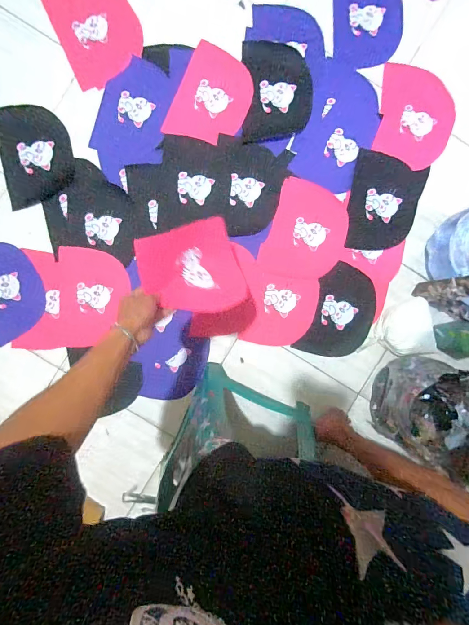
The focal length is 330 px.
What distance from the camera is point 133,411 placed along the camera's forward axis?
980mm

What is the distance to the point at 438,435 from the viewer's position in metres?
0.79

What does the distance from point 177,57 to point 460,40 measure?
3.124 feet

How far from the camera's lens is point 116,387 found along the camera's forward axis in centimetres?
96.1

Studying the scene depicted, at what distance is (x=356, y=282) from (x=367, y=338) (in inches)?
6.66

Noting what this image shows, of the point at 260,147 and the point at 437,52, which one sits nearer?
the point at 260,147

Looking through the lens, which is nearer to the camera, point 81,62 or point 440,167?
point 81,62

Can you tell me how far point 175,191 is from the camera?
96.6cm

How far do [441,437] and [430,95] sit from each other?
0.97 metres

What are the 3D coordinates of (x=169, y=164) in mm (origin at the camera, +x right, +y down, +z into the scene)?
(-191, -434, 965)

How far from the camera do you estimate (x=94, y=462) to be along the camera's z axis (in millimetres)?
959

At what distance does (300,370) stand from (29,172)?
3.248 ft

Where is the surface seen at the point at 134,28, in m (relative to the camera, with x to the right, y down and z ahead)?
(-0.293, -0.830, 0.961)

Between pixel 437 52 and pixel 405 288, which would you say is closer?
pixel 405 288

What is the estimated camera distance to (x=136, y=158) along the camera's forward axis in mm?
961

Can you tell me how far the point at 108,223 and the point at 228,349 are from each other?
51.4 cm

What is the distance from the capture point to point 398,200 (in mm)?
976

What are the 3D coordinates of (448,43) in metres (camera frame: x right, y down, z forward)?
(0.724, -0.912, 1.116)

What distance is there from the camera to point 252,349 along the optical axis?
98.8 centimetres

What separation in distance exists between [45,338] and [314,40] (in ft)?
3.85

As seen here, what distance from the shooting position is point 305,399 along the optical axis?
3.292ft
